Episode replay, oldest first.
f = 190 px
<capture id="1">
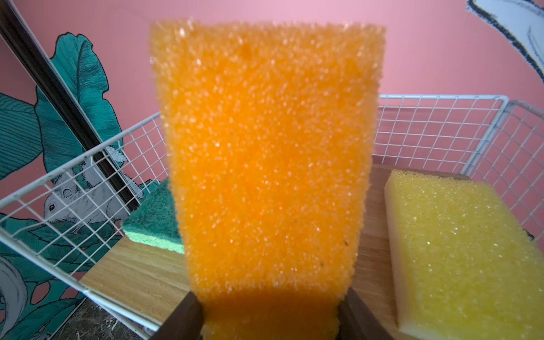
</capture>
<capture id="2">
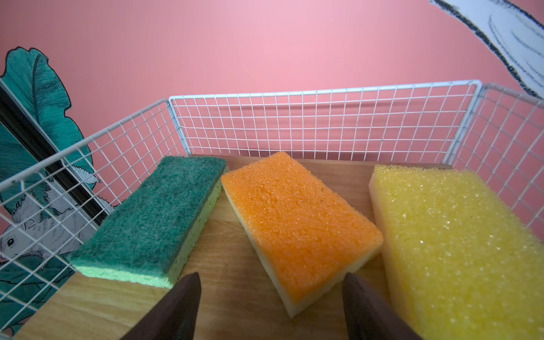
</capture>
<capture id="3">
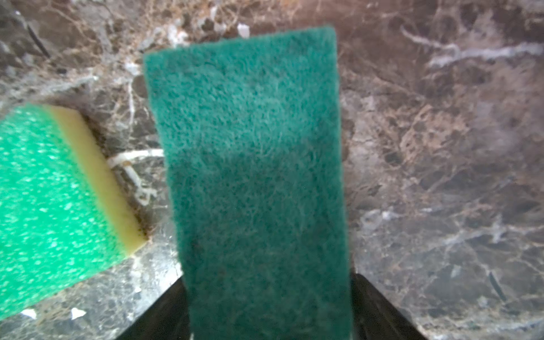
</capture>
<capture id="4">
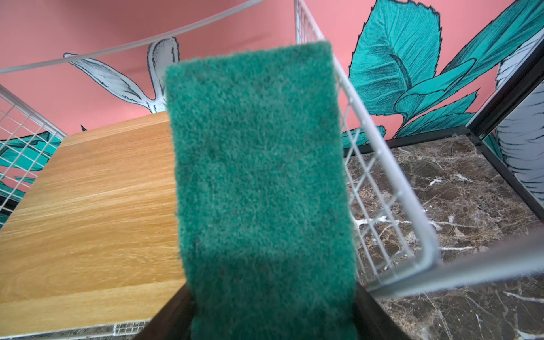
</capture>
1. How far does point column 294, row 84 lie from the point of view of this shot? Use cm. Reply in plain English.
The distance from the camera to point column 294, row 84 comes out to 6.8cm.
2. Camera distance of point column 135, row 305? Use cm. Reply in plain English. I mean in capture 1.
Point column 135, row 305 sits 12.2cm from the camera.
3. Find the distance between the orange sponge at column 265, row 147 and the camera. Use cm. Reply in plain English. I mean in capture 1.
The depth of the orange sponge at column 265, row 147 is 5.1cm.
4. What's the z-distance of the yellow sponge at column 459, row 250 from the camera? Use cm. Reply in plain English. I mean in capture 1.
Relative to the camera, the yellow sponge at column 459, row 250 sits at a depth of 11.0cm.
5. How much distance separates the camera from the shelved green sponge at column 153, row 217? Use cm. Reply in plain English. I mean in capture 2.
The shelved green sponge at column 153, row 217 is at a depth of 14.1cm.
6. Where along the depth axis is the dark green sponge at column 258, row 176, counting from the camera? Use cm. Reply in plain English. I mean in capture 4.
The estimated depth of the dark green sponge at column 258, row 176 from the camera is 6.9cm.
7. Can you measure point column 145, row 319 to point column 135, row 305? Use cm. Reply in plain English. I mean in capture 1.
Measured point to point, point column 145, row 319 and point column 135, row 305 are 1.1cm apart.
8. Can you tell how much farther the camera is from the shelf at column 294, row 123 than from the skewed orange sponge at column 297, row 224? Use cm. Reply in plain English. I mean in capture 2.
The range offset of the shelf at column 294, row 123 beyond the skewed orange sponge at column 297, row 224 is 21.6cm.
